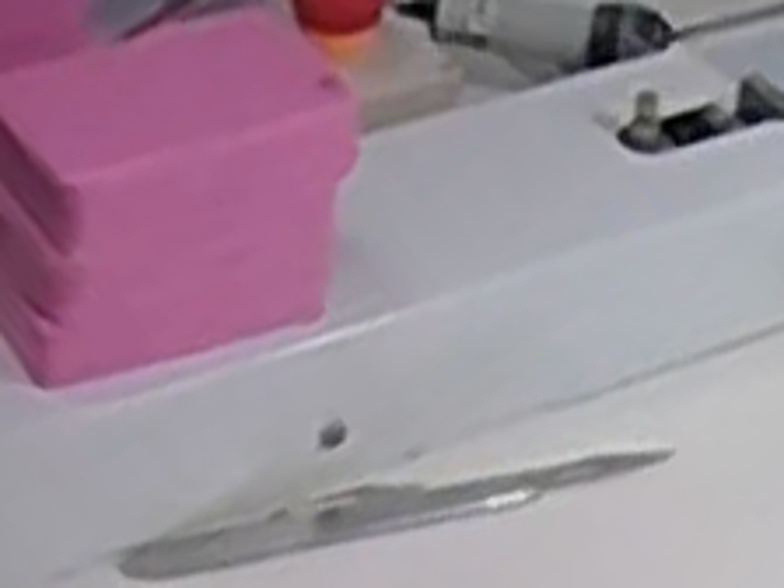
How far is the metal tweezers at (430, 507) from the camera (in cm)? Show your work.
Edge pixels: (120, 563), (669, 450)
True size across the line of sight ≈ 13.2 cm
Size in pixels = √((669 - 120)² + (563 - 450)²) = 561 px
Focal length ≈ 2280 px
Distance = focal length · true size / size in pixels = 2280 · 13.2 / 561 = 53.6 cm
